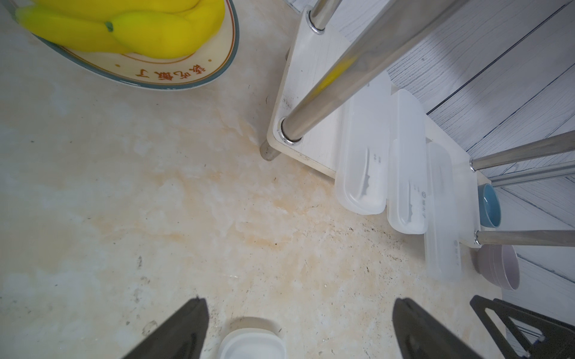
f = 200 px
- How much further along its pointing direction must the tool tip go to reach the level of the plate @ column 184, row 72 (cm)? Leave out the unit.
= 18.8
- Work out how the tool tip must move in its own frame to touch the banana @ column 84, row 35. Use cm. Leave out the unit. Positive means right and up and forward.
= (-16.2, 11.8, 12.8)
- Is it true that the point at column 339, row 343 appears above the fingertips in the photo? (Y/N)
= N
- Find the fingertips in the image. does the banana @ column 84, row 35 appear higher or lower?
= higher
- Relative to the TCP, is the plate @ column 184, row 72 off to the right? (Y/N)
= N
